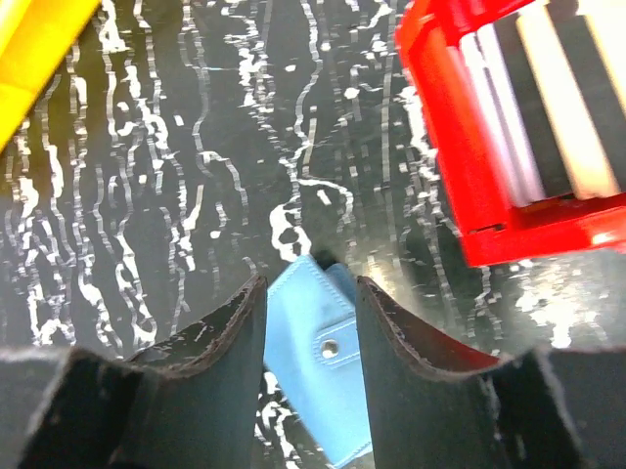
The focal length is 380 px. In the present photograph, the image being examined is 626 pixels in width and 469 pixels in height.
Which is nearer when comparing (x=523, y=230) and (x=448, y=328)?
(x=523, y=230)

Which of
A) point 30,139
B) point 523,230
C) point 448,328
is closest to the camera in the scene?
point 523,230

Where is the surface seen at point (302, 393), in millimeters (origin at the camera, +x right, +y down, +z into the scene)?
(-8, 91, 225)

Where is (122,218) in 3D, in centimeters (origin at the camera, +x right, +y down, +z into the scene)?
(-16.5, -1.7, 32.5)

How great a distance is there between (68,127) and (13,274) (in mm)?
176

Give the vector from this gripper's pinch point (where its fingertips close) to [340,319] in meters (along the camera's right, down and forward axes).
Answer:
(0.015, 0.025, 0.064)

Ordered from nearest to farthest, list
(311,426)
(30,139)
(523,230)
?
1. (523,230)
2. (311,426)
3. (30,139)

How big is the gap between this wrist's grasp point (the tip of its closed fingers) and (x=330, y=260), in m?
0.089

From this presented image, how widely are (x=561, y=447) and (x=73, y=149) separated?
1.380 ft

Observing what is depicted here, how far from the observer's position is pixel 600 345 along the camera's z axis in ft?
0.575

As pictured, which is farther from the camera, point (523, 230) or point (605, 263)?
point (605, 263)

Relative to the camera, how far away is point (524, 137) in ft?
0.554

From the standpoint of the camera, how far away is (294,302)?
22.7 centimetres

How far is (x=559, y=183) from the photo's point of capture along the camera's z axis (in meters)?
0.163

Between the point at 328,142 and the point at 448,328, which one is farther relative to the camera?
the point at 328,142

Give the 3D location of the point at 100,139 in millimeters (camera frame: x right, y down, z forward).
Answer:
(-192, -88, 337)

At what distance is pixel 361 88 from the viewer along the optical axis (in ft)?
0.743

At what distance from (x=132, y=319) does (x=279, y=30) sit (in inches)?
9.96

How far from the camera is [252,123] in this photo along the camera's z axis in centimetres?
26.3

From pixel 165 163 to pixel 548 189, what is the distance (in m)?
0.261

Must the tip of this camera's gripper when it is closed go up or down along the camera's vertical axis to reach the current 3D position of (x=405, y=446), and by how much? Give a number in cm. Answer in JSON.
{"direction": "down", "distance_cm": 2.0}

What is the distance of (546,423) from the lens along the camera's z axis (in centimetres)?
3.4

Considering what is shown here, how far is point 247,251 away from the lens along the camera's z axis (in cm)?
26.6

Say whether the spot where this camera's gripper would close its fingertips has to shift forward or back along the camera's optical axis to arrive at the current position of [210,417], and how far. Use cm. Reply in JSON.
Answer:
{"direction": "back", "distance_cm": 8.1}

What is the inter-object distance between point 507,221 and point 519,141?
43 mm

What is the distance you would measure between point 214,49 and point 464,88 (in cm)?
19.5

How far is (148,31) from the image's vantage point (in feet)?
1.015
